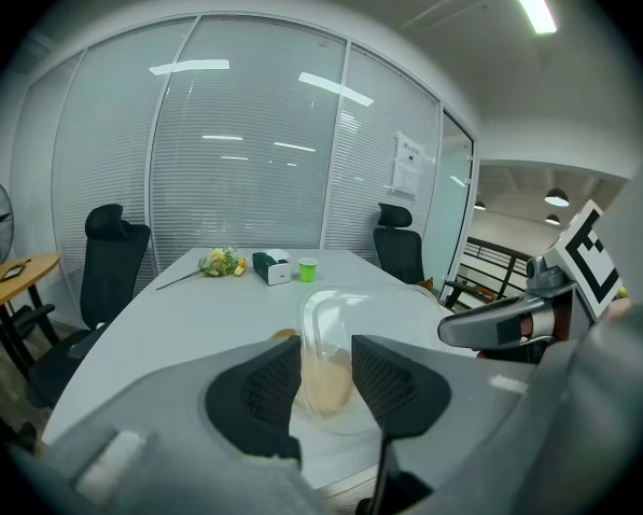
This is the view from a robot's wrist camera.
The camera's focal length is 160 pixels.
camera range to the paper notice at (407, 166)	1168 mm.
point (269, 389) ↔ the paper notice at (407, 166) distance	1574 mm.
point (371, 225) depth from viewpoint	1215 mm.
